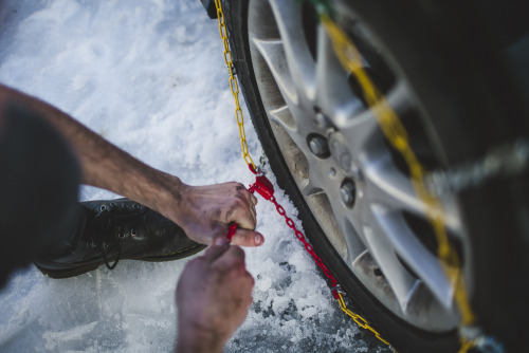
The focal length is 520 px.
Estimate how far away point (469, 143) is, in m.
0.454
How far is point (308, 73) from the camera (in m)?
0.632
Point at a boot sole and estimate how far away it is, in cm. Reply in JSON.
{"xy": [96, 265], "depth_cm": 86.9}
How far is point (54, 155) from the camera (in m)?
0.513
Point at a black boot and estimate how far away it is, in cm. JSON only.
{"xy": [119, 239], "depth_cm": 83.8}
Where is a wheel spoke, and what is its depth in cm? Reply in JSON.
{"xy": [414, 254], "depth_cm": 57.8}
